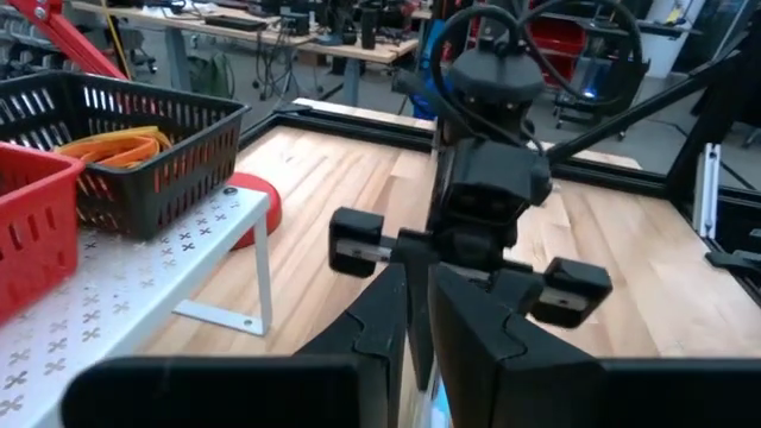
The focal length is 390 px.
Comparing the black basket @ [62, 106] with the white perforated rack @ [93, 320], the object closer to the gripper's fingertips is the white perforated rack.
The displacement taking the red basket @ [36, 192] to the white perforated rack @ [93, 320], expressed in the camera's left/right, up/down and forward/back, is 1.0 cm to the right, 5.5 cm down and 1.7 cm forward.
